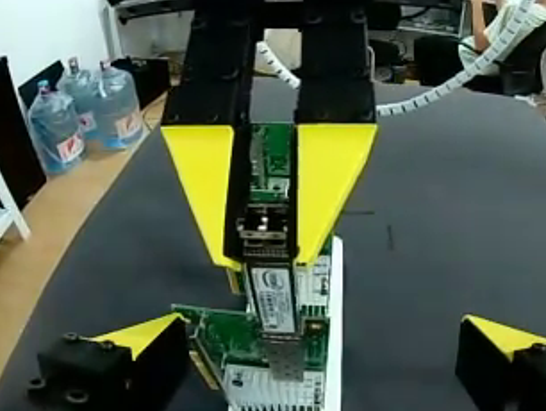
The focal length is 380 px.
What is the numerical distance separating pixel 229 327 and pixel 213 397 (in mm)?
146

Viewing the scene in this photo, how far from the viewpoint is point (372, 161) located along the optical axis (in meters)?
0.477

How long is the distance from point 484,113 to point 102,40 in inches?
108.24

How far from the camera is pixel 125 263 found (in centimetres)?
36.4

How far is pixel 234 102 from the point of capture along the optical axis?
10.2cm

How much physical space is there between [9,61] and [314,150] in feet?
7.801

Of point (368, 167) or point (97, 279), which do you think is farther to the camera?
point (368, 167)

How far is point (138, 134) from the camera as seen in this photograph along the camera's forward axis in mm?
2002

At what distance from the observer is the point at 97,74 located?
182.2cm

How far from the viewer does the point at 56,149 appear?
1.742 metres

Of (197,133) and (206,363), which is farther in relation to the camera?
(206,363)

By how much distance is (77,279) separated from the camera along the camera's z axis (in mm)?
347

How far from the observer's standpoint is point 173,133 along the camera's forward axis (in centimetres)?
10.1

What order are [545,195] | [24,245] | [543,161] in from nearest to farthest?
[545,195]
[543,161]
[24,245]

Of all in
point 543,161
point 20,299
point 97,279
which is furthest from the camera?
point 20,299

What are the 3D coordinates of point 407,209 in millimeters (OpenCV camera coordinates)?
(151, 6, 405)

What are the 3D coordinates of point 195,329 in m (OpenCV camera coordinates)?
(-0.034, 0.053, 0.152)

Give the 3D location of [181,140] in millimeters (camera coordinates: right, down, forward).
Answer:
(-25, -17, 100)

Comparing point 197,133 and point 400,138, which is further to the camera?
point 400,138

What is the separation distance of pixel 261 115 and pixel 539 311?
48.1 centimetres

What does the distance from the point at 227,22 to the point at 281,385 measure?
0.163 metres

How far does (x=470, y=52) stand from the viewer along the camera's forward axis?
1.574m

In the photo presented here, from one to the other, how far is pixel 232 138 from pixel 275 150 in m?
0.170
